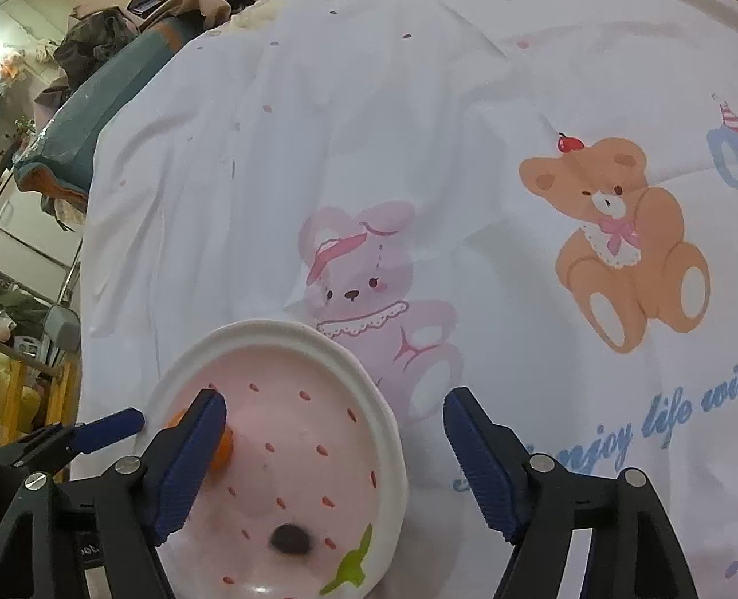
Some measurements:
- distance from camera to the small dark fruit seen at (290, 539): 17 cm
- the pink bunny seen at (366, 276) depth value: 22 cm
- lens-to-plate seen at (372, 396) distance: 17 cm
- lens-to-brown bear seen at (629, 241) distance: 15 cm
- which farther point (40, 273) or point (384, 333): Point (40, 273)
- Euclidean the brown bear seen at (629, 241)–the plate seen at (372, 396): 17 cm
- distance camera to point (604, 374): 13 cm
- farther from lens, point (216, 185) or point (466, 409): Point (216, 185)
